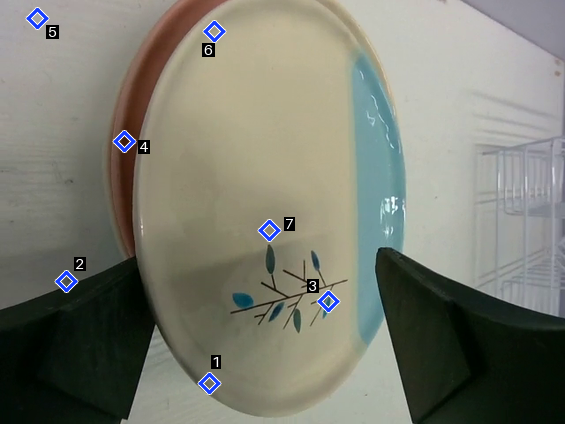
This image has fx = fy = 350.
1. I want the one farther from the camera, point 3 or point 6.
point 3
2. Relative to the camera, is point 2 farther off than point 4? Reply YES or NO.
YES
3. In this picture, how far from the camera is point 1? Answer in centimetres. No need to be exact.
about 14 centimeters
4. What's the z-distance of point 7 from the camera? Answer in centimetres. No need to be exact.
about 16 centimeters
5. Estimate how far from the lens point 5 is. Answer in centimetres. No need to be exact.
about 15 centimeters
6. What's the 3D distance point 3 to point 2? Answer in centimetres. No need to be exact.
about 13 centimeters
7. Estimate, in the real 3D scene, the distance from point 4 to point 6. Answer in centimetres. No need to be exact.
about 6 centimeters
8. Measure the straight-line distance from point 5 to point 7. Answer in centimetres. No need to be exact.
about 14 centimeters
